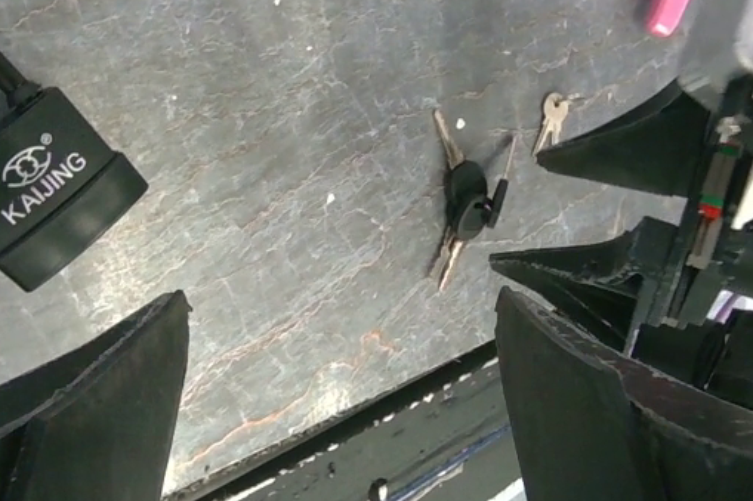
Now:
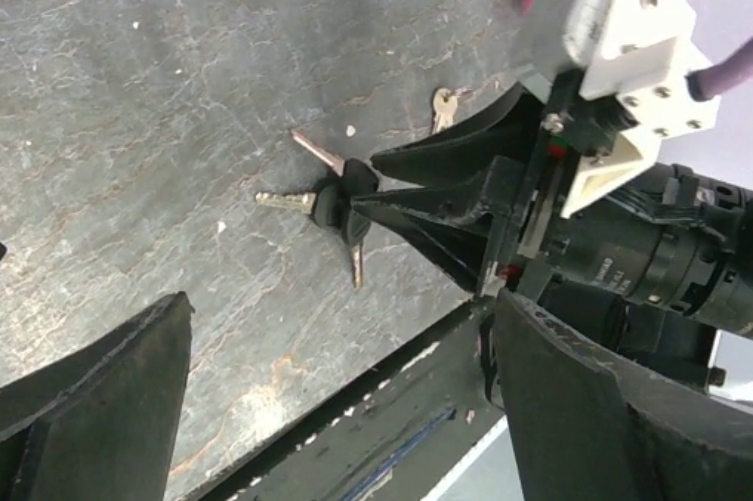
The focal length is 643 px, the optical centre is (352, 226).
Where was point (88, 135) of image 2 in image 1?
[224, 96]
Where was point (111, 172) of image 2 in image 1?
[240, 133]
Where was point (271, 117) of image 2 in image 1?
[388, 101]
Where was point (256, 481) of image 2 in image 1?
[333, 447]
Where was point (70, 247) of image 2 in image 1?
[197, 196]
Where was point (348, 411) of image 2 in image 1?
[427, 397]
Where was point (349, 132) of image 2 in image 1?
[459, 125]
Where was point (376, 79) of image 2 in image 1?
[490, 76]
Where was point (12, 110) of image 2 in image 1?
[164, 66]
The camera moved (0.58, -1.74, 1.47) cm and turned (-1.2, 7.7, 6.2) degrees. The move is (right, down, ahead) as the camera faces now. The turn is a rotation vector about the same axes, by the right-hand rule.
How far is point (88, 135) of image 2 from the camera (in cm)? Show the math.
In image 1: (224, 96)
Lens distortion: small
Corrected for the turn = (224, 96) rotated by (1.2, -7.7, -6.2) degrees = (116, 97)
Shift in y = 97 - 135 = -38 px
Pixels from centre = 97 - 226 = -129 px
Depth = (focal length * move down - pixels from centre * move ahead) / shift = (643 * (-1.74) - (-129) * 1.47) / (-38) = (-1118.82 - (-189.63)) / (-38) = -929.19 / (-38) = 24.5 cm
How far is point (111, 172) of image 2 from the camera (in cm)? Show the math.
In image 1: (240, 133)
Lens distortion: small
Corrected for the turn = (240, 133) rotated by (1.2, -7.7, -6.2) degrees = (137, 134)
Shift in y = 134 - 172 = -38 px
Pixels from centre = 134 - 226 = -92 px
Depth = (focal length * move down - pixels from centre * move ahead) / shift = (643 * (-1.74) - (-92) * 1.47) / (-38) = (-1118.82 - (-135.24)) / (-38) = -983.58 / (-38) = 25.9 cm
